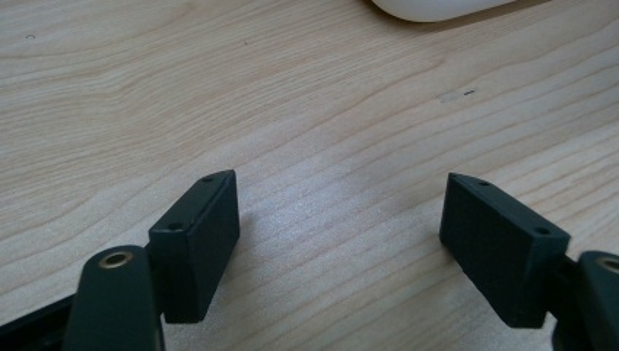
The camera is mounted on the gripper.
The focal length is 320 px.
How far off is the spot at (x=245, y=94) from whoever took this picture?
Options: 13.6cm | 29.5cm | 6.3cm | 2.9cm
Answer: 13.6cm
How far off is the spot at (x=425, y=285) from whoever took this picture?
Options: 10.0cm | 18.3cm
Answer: 10.0cm
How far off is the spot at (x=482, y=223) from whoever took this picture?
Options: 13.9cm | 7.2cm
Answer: 7.2cm
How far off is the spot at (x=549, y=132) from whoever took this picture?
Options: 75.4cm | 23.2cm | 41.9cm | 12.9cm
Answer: 12.9cm
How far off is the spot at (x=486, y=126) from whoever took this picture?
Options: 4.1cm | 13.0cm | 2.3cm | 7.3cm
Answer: 13.0cm
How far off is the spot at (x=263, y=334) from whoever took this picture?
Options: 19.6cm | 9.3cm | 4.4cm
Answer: 9.3cm
